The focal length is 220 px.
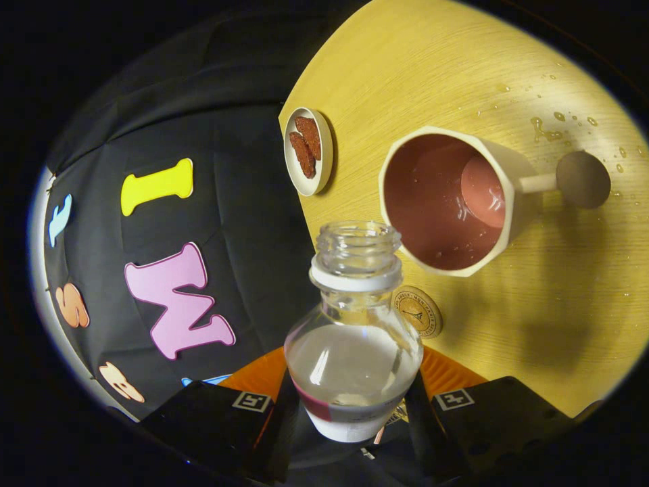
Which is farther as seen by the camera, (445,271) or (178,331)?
(178,331)

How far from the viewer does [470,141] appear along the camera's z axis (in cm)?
6.7

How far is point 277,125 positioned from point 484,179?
0.819m

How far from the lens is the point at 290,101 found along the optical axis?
429mm

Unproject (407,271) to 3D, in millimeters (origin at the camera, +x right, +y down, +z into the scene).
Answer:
(110, 42, 276)

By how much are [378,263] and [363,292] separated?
0.014 metres

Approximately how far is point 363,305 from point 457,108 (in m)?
0.199

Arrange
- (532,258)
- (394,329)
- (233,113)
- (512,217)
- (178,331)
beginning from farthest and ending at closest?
1. (233,113)
2. (178,331)
3. (532,258)
4. (394,329)
5. (512,217)

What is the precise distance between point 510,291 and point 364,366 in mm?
168

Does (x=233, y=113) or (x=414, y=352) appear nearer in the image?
(x=414, y=352)

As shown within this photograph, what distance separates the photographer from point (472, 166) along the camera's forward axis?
0.134m

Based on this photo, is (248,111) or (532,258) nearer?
(532,258)

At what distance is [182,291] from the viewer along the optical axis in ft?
1.782

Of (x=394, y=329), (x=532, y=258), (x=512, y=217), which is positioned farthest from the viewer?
(x=532, y=258)

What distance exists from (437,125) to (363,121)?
0.120m

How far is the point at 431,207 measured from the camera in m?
0.136

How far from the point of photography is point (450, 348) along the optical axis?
235 millimetres

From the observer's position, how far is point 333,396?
2.84 inches

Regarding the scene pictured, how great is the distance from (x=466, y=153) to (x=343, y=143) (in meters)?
0.225

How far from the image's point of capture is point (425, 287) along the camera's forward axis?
25.2 centimetres

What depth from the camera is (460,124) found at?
0.139m

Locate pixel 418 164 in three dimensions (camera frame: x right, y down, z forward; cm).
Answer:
(5.5, -5.6, 11.9)

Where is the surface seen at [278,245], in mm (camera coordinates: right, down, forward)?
(-138, 5, 647)
